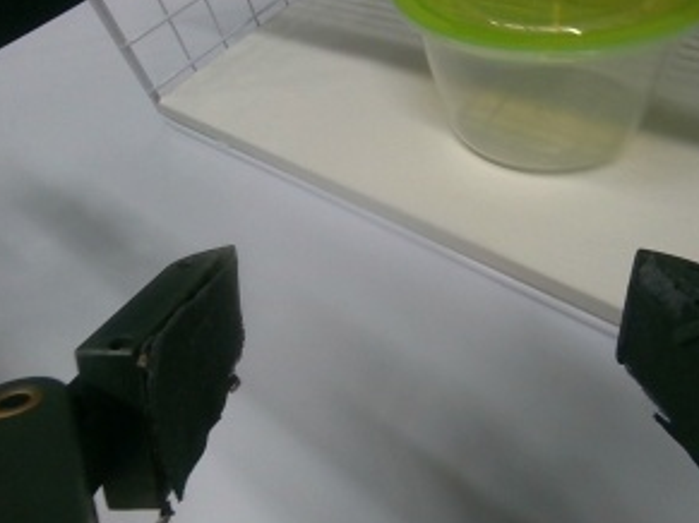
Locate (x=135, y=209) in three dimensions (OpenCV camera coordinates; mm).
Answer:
(-100, -24, 251)

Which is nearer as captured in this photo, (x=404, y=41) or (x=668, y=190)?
(x=668, y=190)

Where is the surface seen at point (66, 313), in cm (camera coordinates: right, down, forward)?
(-11.5, 2.1, 21.9)

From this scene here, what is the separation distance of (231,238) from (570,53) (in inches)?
5.85

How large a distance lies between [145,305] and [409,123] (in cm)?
17.3

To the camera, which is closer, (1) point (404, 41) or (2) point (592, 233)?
(2) point (592, 233)

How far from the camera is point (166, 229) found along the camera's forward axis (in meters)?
0.24

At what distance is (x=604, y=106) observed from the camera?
0.17m

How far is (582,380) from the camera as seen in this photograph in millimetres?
154

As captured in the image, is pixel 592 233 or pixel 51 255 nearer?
pixel 592 233

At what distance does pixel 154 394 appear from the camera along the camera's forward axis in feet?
0.22

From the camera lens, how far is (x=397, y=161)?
0.21m

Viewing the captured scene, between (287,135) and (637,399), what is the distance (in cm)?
17.5

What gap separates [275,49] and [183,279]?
9.47 inches

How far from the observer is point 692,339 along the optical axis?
73mm

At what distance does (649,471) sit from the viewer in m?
0.14

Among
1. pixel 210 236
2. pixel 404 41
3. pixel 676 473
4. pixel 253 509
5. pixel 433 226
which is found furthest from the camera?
pixel 404 41

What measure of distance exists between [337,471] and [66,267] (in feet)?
0.52

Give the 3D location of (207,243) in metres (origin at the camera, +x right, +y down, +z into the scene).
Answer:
(-0.060, -0.008, 0.226)

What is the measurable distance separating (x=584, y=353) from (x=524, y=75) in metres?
0.09

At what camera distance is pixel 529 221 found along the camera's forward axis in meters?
0.18

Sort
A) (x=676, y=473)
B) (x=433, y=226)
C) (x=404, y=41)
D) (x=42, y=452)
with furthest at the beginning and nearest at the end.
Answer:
1. (x=404, y=41)
2. (x=433, y=226)
3. (x=676, y=473)
4. (x=42, y=452)

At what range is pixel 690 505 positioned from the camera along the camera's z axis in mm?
128
